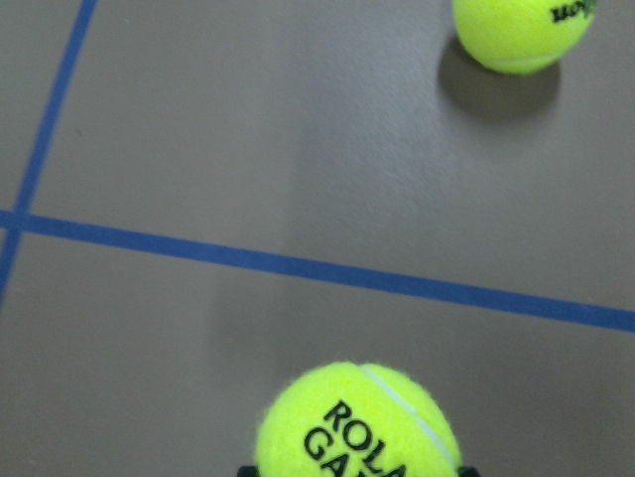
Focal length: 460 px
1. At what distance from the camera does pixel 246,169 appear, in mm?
262 mm
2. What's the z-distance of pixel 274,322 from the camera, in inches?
9.5 in
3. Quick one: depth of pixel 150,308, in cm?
24.6 cm
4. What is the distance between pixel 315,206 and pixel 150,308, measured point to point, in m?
0.105 m
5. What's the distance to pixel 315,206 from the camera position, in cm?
25.4 cm
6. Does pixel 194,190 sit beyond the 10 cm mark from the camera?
Yes
